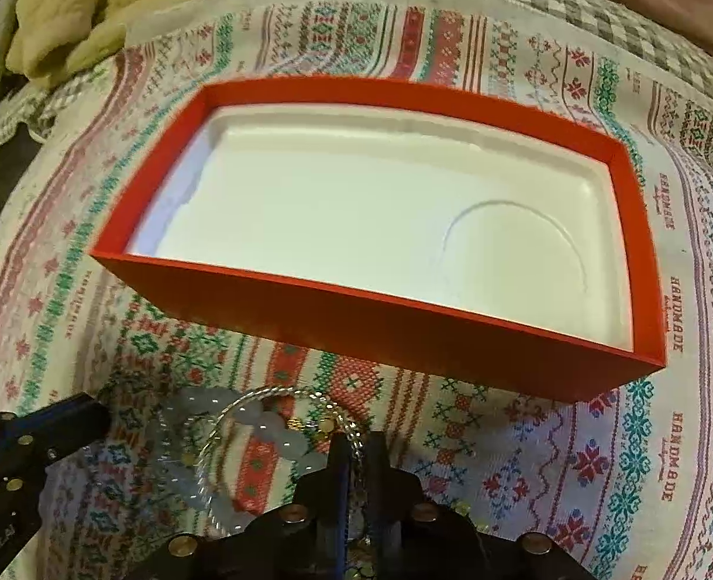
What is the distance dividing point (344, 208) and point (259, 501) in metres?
0.112

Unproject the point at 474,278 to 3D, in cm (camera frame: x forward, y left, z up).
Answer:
(11.1, -3.7, 0.4)

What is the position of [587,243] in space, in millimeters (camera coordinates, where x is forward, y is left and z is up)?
(113, -84, 21)

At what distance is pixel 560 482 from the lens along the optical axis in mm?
107

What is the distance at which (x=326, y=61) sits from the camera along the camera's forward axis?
0.238 metres

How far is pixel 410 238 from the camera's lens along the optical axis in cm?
11.7

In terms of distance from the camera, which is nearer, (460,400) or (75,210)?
(460,400)

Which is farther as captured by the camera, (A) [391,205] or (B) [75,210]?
(B) [75,210]

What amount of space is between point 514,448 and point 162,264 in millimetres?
134

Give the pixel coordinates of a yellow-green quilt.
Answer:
(112, 3)

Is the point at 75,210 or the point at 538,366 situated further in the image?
the point at 75,210

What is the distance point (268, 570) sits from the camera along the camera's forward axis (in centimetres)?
5.3

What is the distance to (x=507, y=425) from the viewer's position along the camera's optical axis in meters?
0.119

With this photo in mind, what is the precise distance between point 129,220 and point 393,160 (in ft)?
0.330

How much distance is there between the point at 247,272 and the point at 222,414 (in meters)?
0.072

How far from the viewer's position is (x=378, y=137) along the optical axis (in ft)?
0.446

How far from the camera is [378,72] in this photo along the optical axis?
0.226 metres

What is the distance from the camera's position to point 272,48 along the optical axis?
248 mm

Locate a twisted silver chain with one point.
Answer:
(264,401)
